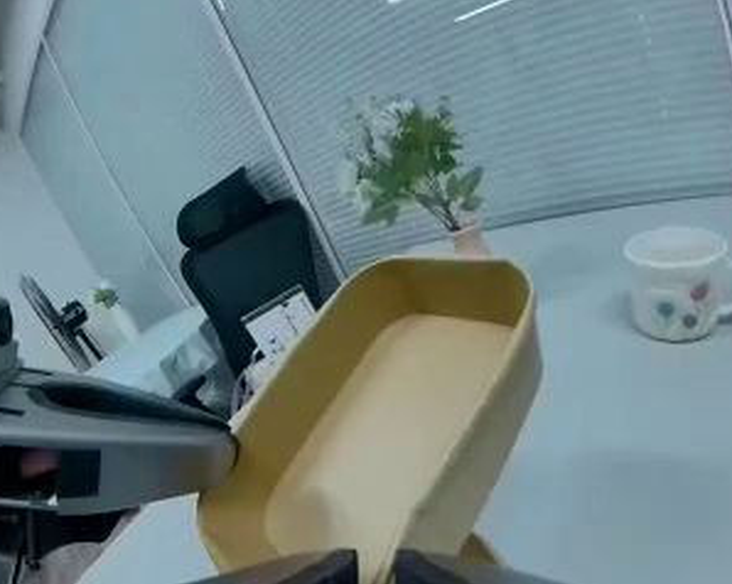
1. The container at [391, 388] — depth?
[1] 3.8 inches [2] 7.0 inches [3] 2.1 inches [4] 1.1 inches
2
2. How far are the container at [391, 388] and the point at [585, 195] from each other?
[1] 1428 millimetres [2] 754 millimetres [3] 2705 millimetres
2
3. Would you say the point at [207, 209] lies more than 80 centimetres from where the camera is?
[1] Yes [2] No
1
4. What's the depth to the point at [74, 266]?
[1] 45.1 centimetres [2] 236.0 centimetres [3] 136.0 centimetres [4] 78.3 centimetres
2
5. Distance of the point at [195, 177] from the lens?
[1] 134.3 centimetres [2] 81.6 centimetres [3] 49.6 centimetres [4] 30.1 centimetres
1
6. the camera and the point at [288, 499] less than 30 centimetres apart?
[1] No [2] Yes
2
